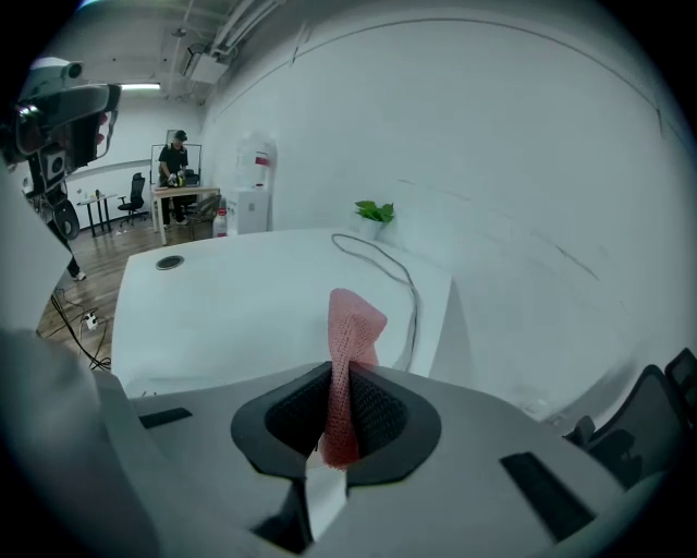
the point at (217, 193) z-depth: 201.3 cm
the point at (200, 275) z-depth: 25.7 cm
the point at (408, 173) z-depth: 64.5 cm
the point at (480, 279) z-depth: 59.1 cm
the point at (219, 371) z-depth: 13.8 cm
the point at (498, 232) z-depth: 50.4 cm
